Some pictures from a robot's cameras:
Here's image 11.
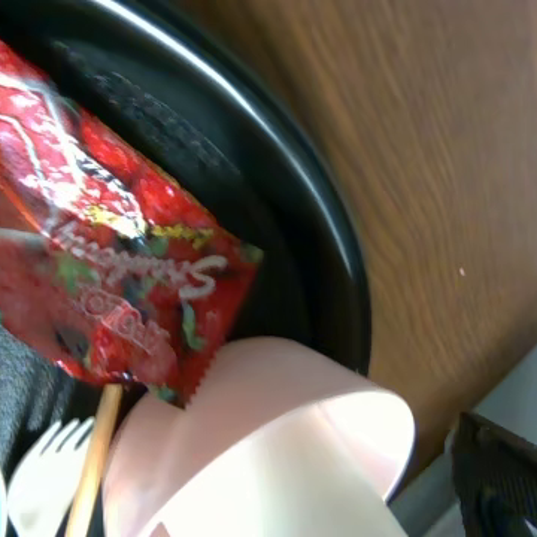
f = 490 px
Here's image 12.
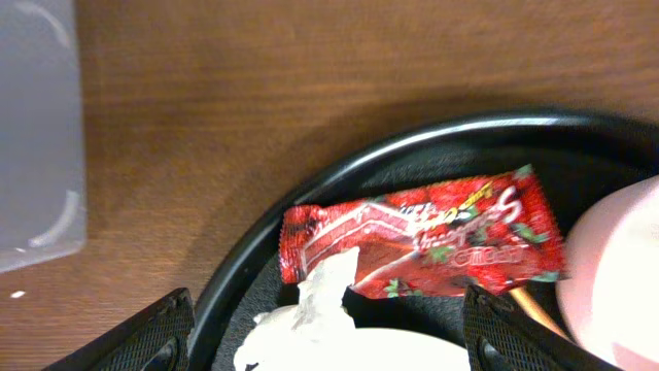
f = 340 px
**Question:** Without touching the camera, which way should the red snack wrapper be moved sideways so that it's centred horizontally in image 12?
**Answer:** left

